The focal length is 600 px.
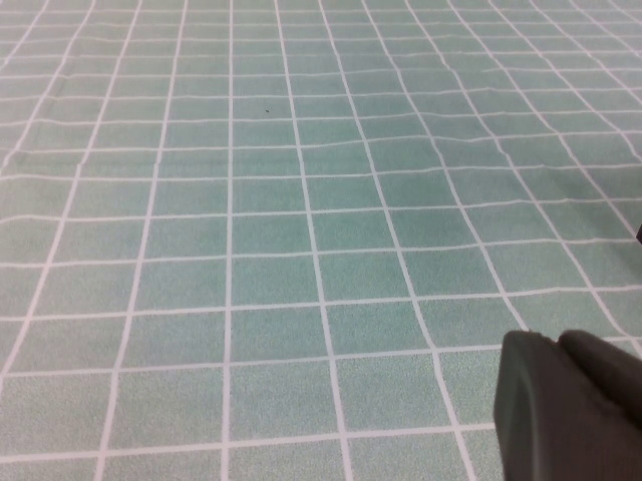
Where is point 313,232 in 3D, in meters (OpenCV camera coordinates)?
(-0.002, -0.009, 0.343)

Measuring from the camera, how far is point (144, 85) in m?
0.485

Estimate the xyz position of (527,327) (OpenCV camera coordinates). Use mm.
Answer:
(99, 37, 288)

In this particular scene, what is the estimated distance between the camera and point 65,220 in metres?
0.348

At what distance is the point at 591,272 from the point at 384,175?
0.135m

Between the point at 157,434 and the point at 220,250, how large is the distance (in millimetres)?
115

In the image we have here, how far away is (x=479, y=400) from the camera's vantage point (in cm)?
25.7

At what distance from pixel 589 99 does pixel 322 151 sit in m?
0.223

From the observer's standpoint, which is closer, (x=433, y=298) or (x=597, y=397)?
(x=597, y=397)

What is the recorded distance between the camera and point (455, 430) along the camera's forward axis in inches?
9.67

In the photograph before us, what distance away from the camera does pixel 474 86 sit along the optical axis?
19.32 inches

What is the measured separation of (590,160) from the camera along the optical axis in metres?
0.405

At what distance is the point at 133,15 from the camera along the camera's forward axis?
0.605 metres

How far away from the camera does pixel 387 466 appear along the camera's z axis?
0.765 feet

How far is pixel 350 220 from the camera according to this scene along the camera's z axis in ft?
1.155

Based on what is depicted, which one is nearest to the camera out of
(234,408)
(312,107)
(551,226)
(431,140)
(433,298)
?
(234,408)

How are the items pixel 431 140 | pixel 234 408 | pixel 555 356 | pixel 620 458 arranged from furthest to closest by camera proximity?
pixel 431 140
pixel 234 408
pixel 555 356
pixel 620 458

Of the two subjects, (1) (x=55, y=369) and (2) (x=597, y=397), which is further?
(1) (x=55, y=369)

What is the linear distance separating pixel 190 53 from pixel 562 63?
1.061 ft

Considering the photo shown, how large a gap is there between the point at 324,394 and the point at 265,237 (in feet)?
0.362

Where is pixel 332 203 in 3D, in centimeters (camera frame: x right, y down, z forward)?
(0.9, -2.7, 36.5)
